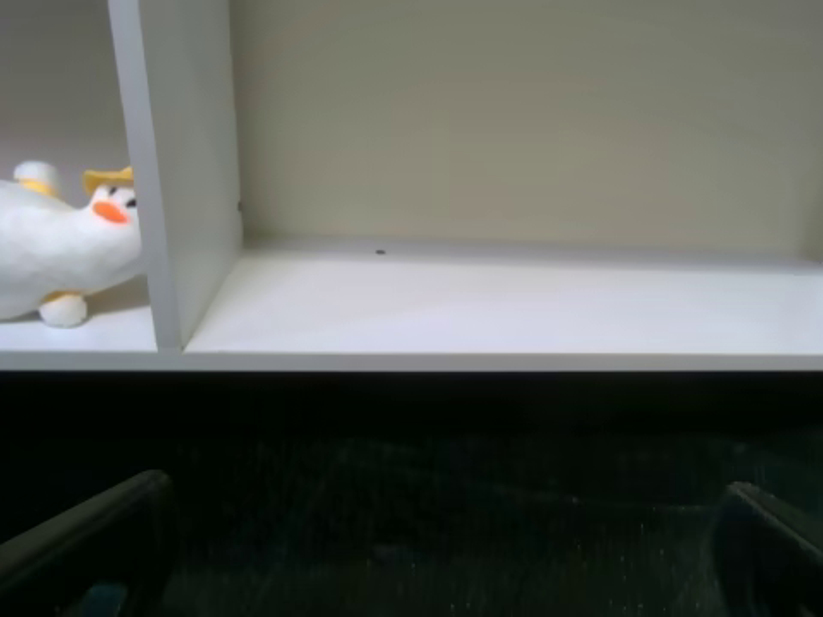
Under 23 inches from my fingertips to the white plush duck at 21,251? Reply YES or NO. YES
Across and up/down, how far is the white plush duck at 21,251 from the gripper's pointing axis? left by 8.9 inches and down by 1.4 inches
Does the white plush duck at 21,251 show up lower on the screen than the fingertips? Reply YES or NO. NO
